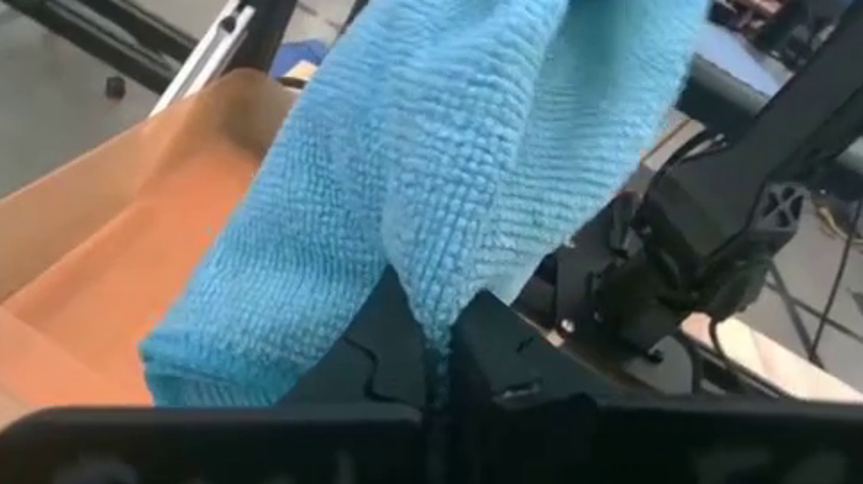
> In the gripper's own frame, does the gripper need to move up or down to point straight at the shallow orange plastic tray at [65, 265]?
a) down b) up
a
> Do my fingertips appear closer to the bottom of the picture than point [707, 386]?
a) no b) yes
a
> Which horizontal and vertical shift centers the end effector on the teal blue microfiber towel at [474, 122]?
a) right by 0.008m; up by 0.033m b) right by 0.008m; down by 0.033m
a
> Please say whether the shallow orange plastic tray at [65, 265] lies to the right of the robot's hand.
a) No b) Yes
a
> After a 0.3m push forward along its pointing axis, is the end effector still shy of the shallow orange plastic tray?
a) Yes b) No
b
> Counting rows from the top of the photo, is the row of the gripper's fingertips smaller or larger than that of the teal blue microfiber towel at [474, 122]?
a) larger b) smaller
a
